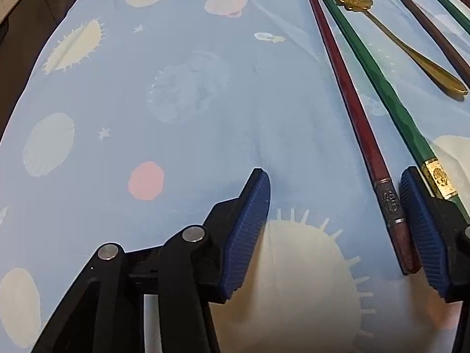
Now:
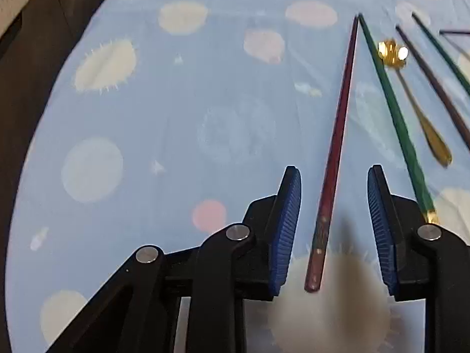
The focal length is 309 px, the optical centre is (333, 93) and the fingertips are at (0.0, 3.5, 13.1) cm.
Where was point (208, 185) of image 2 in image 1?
[152, 143]
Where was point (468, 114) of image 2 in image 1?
[466, 50]
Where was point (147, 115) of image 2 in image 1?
[103, 84]
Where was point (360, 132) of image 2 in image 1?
[328, 74]
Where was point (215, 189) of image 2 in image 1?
[159, 147]
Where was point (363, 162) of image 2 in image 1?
[330, 107]
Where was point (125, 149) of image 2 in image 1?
[79, 120]
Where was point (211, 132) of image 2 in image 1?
[161, 91]
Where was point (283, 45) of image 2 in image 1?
out of view
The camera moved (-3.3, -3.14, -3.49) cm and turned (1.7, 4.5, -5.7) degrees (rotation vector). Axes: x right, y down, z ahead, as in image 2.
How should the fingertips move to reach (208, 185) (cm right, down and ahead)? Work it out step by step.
Match in image 1: (152, 143)
Lens distortion: too large to triangulate
Estimated depth ≈ 15.9 cm
Right of the camera ≈ -7.0 cm
Down from the camera ≈ 5.2 cm
From the fingertips = (right, down, depth) - fingertips = (-7.0, 5.2, 15.9) - (0.0, 3.5, 13.1) = (-7.0, 1.7, 2.8) cm
Between the fingers? no
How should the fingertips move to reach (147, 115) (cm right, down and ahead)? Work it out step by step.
Match in image 1: (103, 84)
Lens distortion: too large to triangulate
Estimated depth ≈ 18.2 cm
Right of the camera ≈ -12.6 cm
Down from the camera ≈ 1.4 cm
From the fingertips = (right, down, depth) - fingertips = (-12.6, 1.4, 18.2) - (0.0, 3.5, 13.1) = (-12.6, -2.1, 5.1) cm
Between the fingers? no
